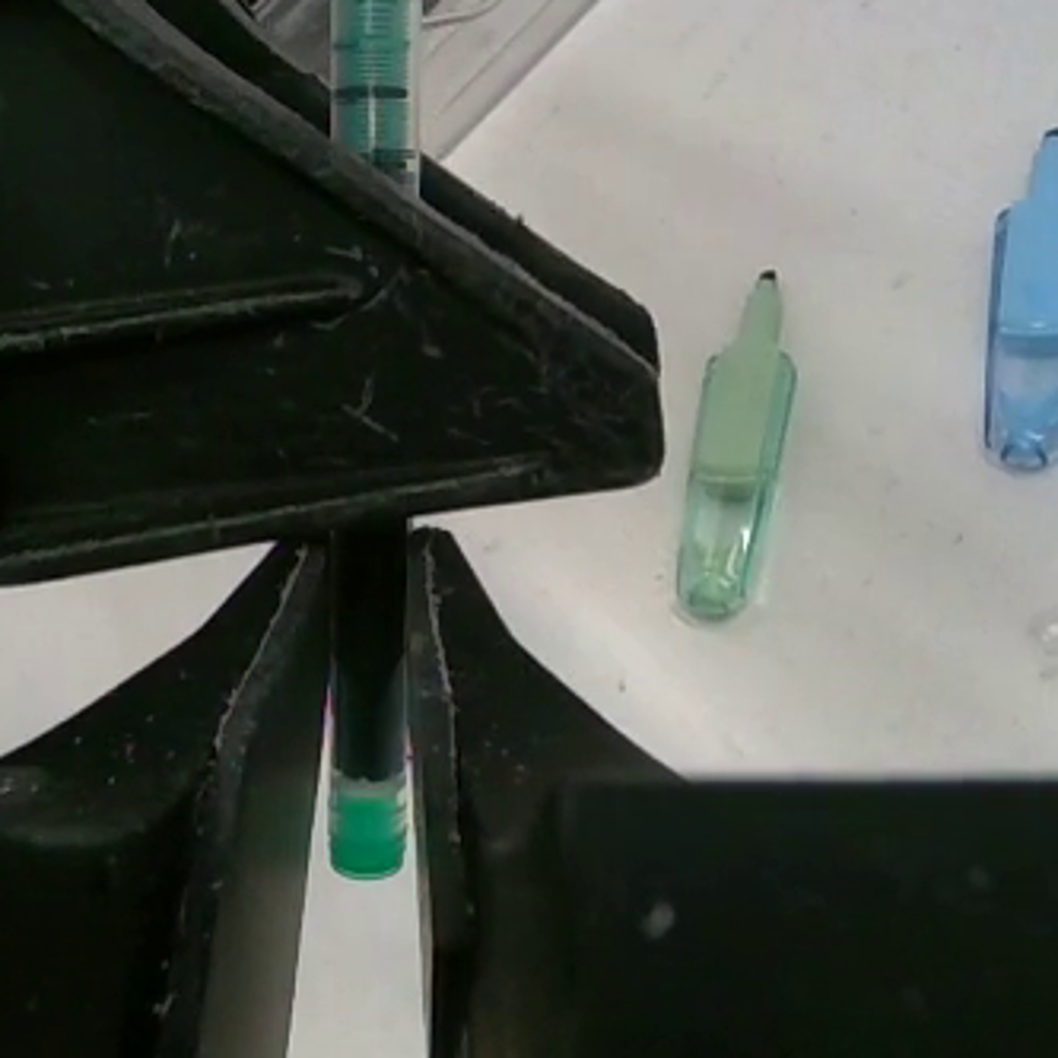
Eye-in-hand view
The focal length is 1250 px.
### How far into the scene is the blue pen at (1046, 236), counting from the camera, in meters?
Roughly 0.353 m from the viewpoint.

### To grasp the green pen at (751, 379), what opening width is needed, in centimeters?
The green pen at (751, 379): about 2.5 cm.

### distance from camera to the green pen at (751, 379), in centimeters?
Its depth is about 37.3 cm.

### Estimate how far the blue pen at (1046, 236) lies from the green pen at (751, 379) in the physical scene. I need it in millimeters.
Roughly 91 mm in a straight line.

